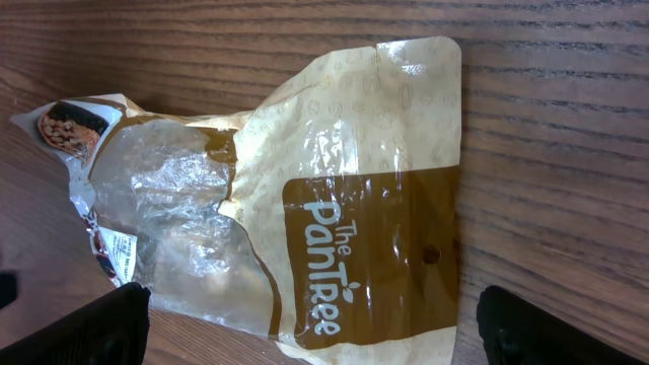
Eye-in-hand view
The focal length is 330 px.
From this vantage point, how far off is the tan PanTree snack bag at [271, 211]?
Roughly 13.2 cm
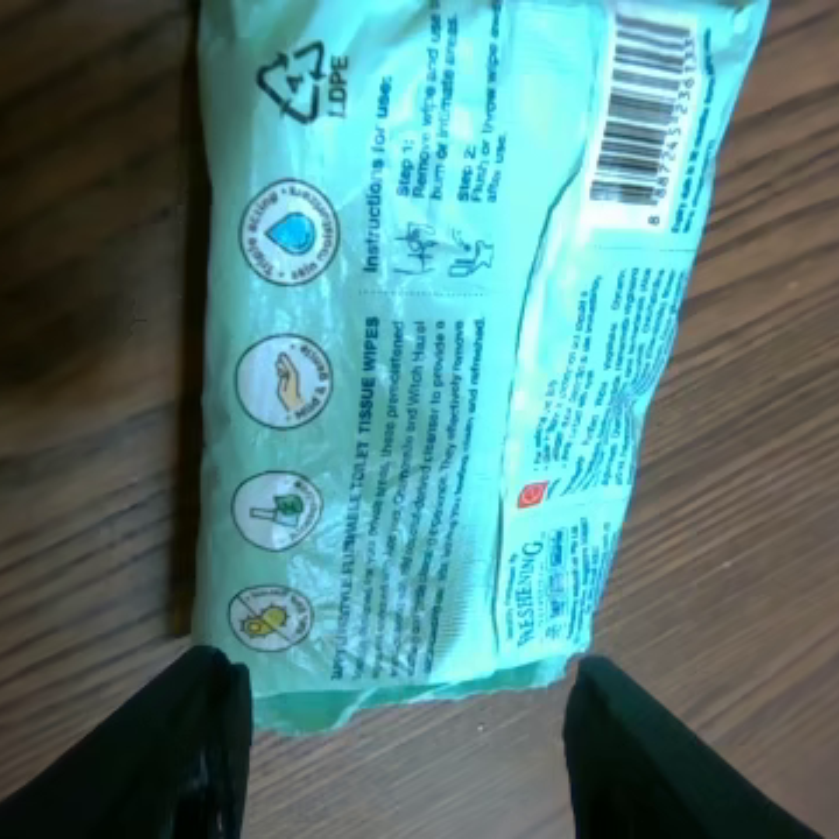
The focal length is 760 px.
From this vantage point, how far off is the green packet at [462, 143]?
Roughly 9.4 cm
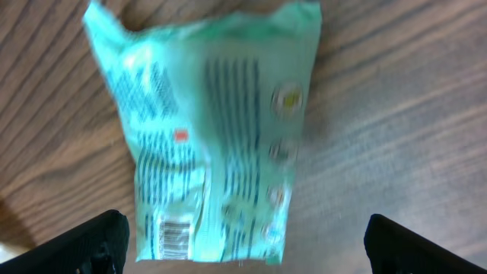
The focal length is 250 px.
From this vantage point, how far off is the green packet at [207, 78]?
Roughly 8.1 cm
